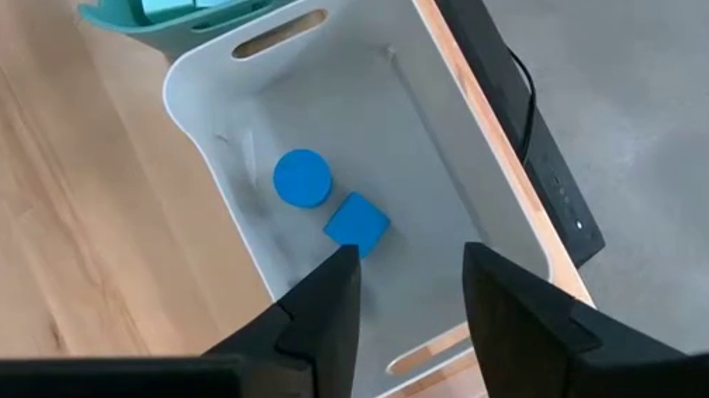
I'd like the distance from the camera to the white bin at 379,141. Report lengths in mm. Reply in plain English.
The camera is 313 mm from the white bin at 379,141.
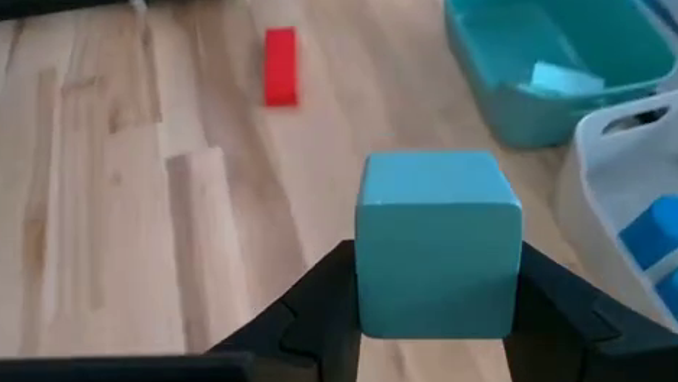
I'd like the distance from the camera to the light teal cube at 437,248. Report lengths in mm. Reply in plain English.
The camera is 85 mm from the light teal cube at 437,248.
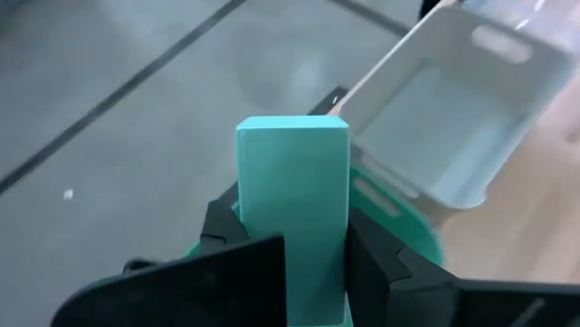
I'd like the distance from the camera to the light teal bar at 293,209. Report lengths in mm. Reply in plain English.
The camera is 83 mm from the light teal bar at 293,209.
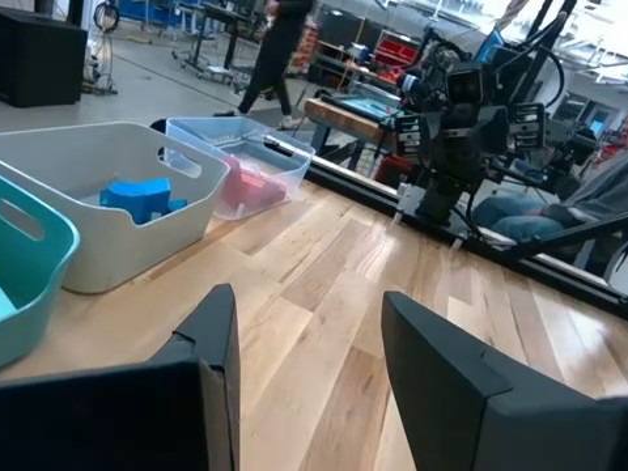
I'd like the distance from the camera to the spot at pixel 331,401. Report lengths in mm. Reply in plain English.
The camera is 309 mm from the spot at pixel 331,401.
